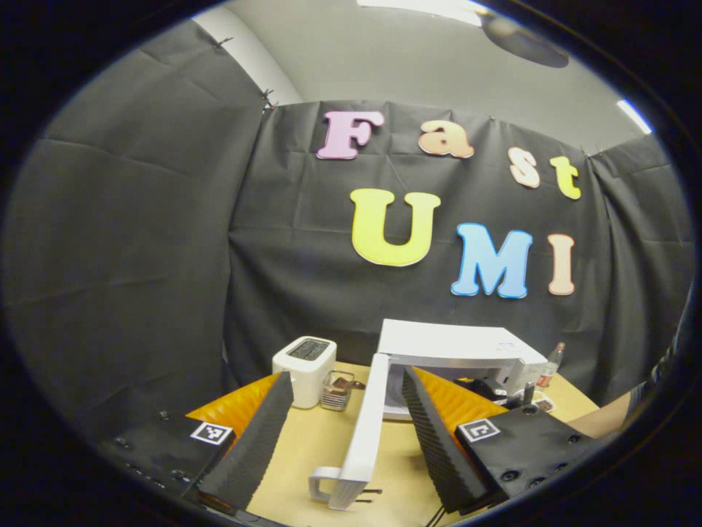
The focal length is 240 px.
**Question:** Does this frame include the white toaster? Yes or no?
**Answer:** Yes.

